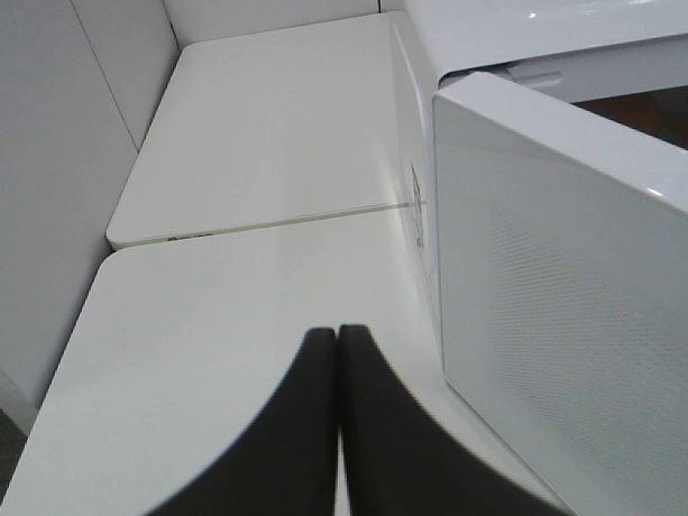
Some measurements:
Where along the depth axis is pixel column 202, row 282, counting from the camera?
Close to 22.2 inches.

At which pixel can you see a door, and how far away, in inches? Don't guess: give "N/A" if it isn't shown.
column 566, row 312, 10.2 inches

